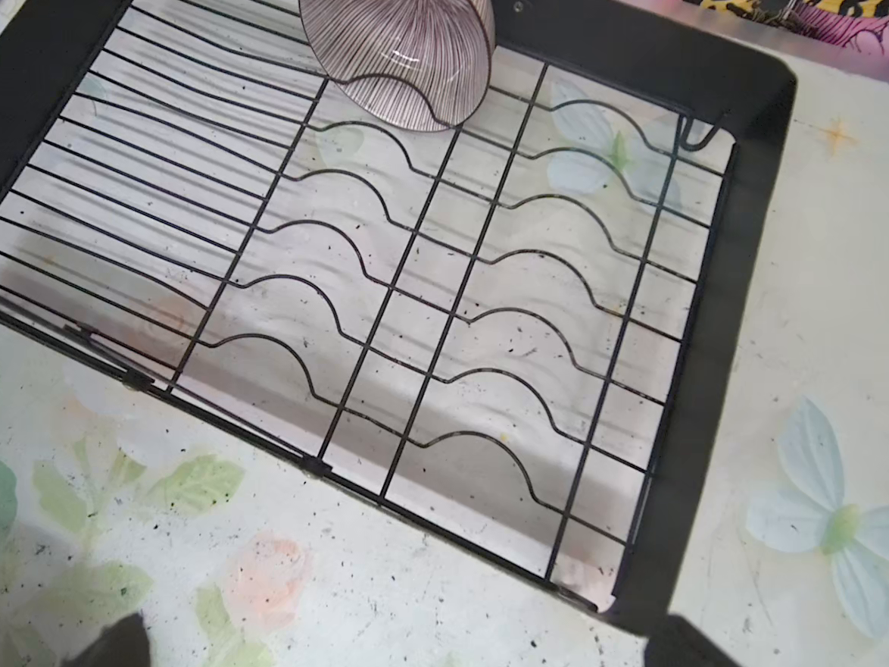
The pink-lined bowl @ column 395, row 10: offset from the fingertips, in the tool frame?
Go 0.002 m to the right, 0.123 m up and 0.298 m forward.

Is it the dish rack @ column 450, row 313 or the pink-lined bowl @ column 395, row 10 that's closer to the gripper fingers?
The dish rack is nearest.

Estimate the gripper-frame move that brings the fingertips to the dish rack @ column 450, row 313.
Measured from the fingertips in the gripper's frame, the dish rack @ column 450, row 313 lies 0.033 m to the right, 0.023 m down and 0.206 m forward.

